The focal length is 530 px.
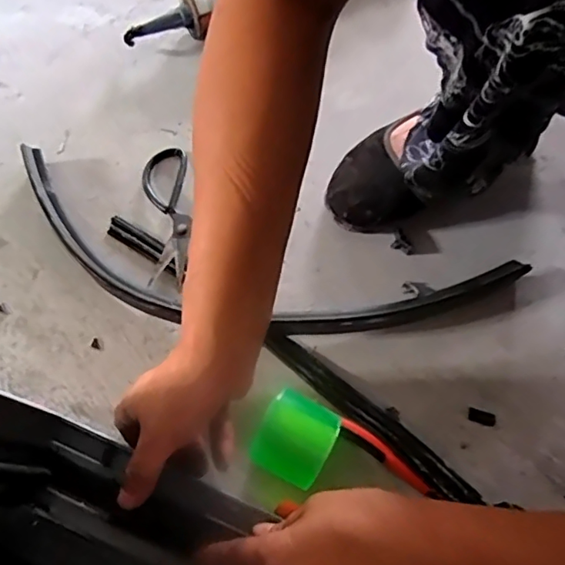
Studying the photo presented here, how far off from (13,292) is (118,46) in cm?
34.7

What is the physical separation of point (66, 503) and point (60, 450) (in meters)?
0.038

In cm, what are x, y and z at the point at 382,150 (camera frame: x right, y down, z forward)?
(9.3, -12.5, 53.1)

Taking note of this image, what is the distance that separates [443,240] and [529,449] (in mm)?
201

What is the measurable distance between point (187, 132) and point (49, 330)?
261 mm

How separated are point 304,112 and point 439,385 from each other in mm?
259

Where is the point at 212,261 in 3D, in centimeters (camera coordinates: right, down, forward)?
(-4.2, -1.2, 31.1)

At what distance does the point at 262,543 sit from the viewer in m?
0.285

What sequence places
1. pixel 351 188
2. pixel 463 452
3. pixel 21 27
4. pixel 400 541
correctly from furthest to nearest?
1. pixel 21 27
2. pixel 351 188
3. pixel 463 452
4. pixel 400 541

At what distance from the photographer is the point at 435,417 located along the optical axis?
0.450 metres

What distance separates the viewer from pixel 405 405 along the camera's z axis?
452mm

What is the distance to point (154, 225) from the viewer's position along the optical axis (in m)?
0.518

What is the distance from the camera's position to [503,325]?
1.630 ft

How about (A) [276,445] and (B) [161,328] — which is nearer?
(A) [276,445]

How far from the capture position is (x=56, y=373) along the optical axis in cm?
43.5

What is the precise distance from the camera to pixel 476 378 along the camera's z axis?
469 mm

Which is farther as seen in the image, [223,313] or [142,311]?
[142,311]

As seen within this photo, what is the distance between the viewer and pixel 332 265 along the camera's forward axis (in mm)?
515

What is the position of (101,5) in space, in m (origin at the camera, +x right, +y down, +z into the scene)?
(-0.237, -0.358, 0.687)

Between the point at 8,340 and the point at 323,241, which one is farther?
the point at 323,241

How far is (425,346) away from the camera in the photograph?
1.572 ft

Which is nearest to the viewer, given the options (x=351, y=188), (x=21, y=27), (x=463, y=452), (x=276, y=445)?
(x=276, y=445)

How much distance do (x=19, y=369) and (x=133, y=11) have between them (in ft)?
1.613
